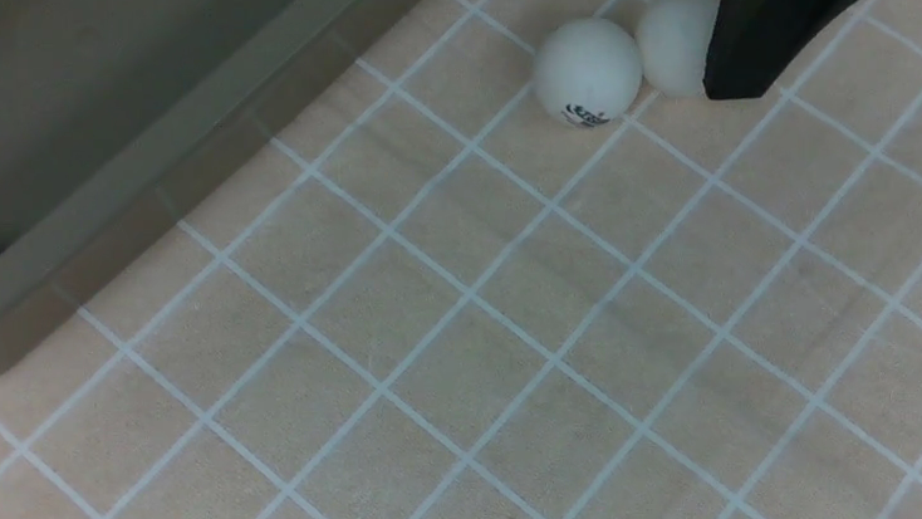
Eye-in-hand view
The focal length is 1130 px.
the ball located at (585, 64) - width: 38 mm
